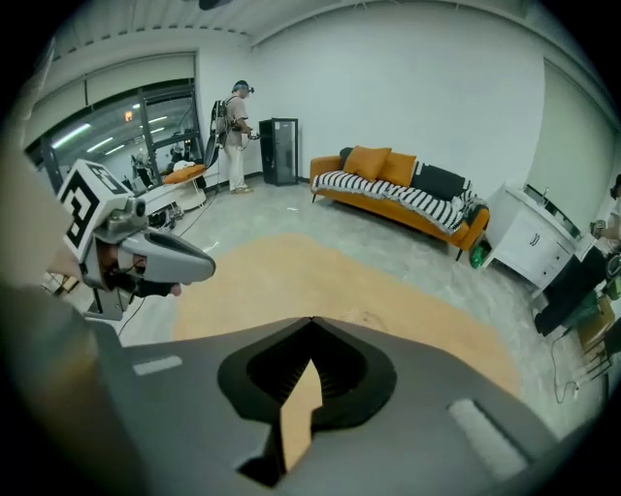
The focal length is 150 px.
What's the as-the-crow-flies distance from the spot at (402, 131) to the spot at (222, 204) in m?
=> 2.37 meters.
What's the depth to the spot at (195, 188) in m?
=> 1.73 meters.
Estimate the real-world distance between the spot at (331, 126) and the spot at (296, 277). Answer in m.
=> 2.09 meters.
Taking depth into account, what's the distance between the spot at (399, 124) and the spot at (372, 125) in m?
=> 0.31 meters.
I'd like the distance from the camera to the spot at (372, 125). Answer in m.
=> 1.31 meters.
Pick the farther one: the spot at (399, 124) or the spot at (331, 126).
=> The spot at (331, 126).
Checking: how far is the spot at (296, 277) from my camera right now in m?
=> 0.37 meters.
